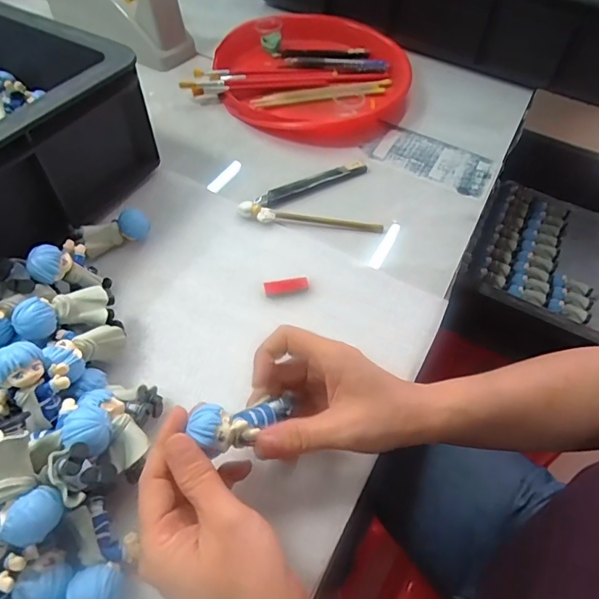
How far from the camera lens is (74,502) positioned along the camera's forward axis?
253 mm

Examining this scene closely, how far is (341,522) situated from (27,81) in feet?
1.649

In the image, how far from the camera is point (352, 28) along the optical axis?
611 mm

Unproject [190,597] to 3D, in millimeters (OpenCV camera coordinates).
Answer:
(-50, 138, 224)

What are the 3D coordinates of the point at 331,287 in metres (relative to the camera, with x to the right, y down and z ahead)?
(0.029, -0.011, 0.398)

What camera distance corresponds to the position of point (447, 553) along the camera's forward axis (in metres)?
0.480

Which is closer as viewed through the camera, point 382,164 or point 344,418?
point 344,418

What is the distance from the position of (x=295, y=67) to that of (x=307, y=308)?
36.8 cm

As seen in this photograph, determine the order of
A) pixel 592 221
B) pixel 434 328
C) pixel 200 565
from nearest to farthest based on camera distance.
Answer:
pixel 200 565 < pixel 434 328 < pixel 592 221

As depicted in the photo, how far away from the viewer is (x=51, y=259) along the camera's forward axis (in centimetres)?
33.9

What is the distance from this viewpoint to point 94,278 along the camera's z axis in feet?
1.207

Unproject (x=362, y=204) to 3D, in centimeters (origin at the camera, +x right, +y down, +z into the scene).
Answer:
(6.6, -9.8, 46.0)

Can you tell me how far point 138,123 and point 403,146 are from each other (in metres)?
0.290

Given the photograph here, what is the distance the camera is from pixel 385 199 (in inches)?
18.31

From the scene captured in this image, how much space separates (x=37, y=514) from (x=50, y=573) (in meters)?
0.042

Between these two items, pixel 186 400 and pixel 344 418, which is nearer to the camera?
pixel 344 418

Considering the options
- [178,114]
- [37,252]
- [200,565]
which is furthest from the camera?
[178,114]

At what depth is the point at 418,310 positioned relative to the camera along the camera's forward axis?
1.277 ft

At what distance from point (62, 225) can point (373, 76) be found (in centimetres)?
42.6

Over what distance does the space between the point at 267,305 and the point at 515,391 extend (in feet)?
0.657

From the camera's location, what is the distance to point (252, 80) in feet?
1.858

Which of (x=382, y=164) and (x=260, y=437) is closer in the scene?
(x=260, y=437)

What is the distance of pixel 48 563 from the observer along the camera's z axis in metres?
0.262
